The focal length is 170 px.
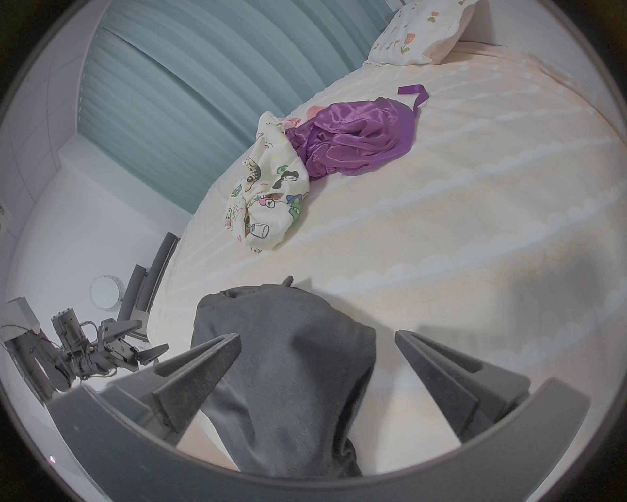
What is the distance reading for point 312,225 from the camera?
227 millimetres

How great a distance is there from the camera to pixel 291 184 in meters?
0.228

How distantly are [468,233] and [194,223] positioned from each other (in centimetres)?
128.7

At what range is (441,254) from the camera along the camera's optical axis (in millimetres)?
113

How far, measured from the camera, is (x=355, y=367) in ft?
0.340

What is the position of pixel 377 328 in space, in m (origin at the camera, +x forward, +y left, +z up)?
(0.119, -0.050, -0.060)

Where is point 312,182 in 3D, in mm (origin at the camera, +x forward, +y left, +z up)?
(281, 0, 119)

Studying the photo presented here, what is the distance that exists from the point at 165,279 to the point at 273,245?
110.9 centimetres

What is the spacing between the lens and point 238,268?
0.983 feet

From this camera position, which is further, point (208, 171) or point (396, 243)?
point (208, 171)

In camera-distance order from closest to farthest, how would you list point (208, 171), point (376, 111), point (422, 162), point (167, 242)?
point (422, 162) → point (376, 111) → point (208, 171) → point (167, 242)

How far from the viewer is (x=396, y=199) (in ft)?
0.531

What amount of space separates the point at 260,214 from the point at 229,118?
1.637 meters

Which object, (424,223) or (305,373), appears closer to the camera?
(305,373)

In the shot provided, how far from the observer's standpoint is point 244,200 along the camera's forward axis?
0.886ft

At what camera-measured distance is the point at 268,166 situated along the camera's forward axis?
245mm

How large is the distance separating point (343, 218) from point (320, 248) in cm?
4.6

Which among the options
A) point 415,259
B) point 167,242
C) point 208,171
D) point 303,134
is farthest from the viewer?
point 167,242

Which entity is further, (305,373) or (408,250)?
(408,250)

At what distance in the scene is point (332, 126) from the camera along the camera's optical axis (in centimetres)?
21.7

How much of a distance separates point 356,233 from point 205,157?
2085 mm

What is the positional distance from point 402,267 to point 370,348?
0.225ft

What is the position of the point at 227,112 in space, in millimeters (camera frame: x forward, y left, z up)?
(1141, 763, 1227)
